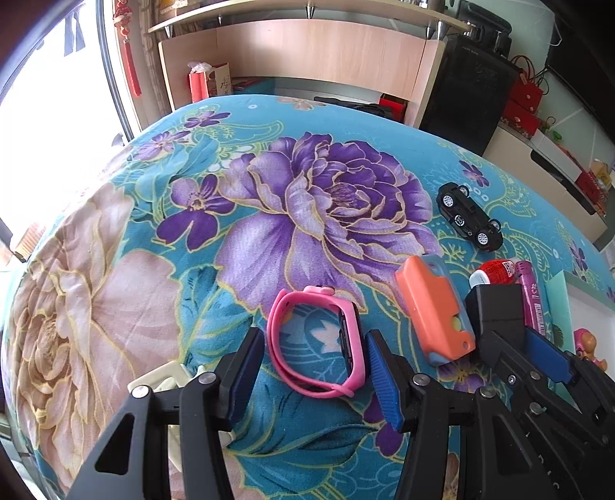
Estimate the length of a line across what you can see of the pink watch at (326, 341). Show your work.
Actual size ≈ 4.8 cm
Edge pixels: (268, 348), (361, 337)
Apparent size = sqrt((361 - 268)^2 + (348 - 337)^2) = 94 px
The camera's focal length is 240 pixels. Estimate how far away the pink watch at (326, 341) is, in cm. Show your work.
Distance = focal length * actual size / apparent size = 240 * 4.8 / 94 = 12.3 cm
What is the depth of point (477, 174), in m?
0.23
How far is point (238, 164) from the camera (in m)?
0.20
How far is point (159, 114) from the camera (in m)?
0.92
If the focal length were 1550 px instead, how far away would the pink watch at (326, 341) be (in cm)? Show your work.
Distance = focal length * actual size / apparent size = 1550 * 4.8 / 94 = 79.1 cm
